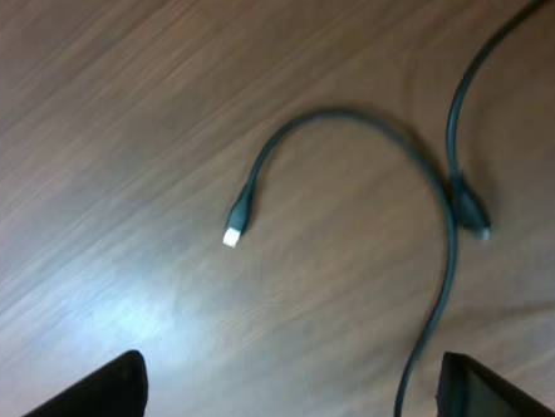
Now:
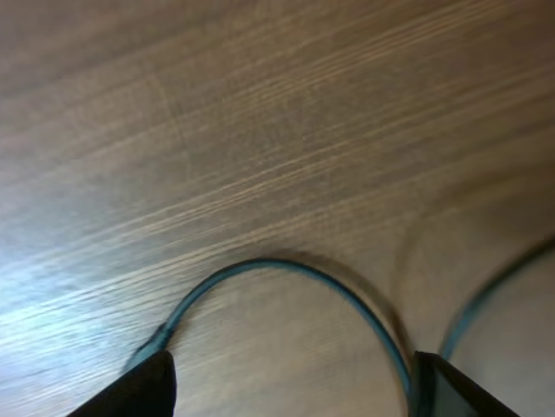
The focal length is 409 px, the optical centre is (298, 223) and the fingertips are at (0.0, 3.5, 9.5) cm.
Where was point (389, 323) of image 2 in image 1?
[410, 137]
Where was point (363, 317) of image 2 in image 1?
[389, 139]
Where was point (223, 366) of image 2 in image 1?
[296, 207]
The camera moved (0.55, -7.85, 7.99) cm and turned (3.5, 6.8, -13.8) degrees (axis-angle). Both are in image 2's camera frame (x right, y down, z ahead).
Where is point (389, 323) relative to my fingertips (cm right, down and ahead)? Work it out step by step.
Match in image 1: (410, 137)
Lens distortion: small
With the camera's turn undone = (410, 137) rotated by (-3.5, -6.8, 13.8) degrees = (372, 187)
Disparity in y = 187 − 323 = -136 px
Pixels from centre = 187 − 223 = -36 px
Depth = (focal length × move down − pixels from centre × move ahead) ÷ disparity = (409 × (-7.85) − (-36) × 7.99) ÷ (-136) = (-3210.65 − (-287.64)) ÷ (-136) = -2923.01 ÷ (-136) = 21.5 cm
Right of the camera = (x − centre x) × depth ÷ focal length = (389 − 298) × 21.5 ÷ 409 = 4.8 cm
Down from the camera = (y − centre y) × depth ÷ focal length = (323 − 223) × 21.5 ÷ 409 = 5.3 cm
Offset = (right, down, depth) − fingertips = (4.8, 5.3, 21.5) − (0.0, 3.5, 9.5) = (4.8, 1.8, 12.0) cm
Between the fingers? no
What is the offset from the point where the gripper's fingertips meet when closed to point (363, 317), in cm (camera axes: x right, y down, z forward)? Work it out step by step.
Match in image 1: (389, 139)
Lens distortion: small
With the camera's turn undone = (389, 139) rotated by (-3.5, -6.8, 13.8) degrees = (353, 184)
Disparity in y = 184 − 317 = -133 px
Pixels from centre = 184 − 223 = -39 px
Depth = (focal length × move down − pixels from centre × move ahead) ÷ disparity = (409 × (-7.85) − (-39) × 7.99) ÷ (-133) = (-3210.65 − (-311.61)) ÷ (-133) = -2899.04 ÷ (-133) = 21.8 cm
Right of the camera = (x − centre x) × depth ÷ focal length = (363 − 298) × 21.8 ÷ 409 = 3.5 cm
Down from the camera = (y − centre y) × depth ÷ focal length = (317 − 223) × 21.8 ÷ 409 = 5.0 cm
Offset = (right, down, depth) − fingertips = (3.5, 5.0, 21.8) − (0.0, 3.5, 9.5) = (3.5, 1.5, 12.3) cm
Between the fingers? no
